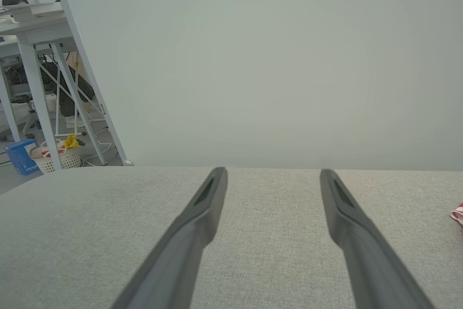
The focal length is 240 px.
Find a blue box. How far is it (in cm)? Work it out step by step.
Pixel: (19, 149)
Edges: (18, 141), (30, 172)
Size in the image = sqrt((30 - 18)^2 + (172 - 141)^2) = 33 px
Actual size ≈ 22.1 cm
Distance from the camera = focal length * actual size / size in the image = 240 * 22.1 / 33 = 160.7 cm
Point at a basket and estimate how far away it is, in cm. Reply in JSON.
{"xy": [69, 157], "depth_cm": 137.0}
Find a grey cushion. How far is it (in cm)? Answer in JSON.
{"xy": [59, 239], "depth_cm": 32.8}
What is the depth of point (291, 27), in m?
0.522
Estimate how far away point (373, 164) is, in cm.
61.2
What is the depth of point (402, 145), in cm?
57.1
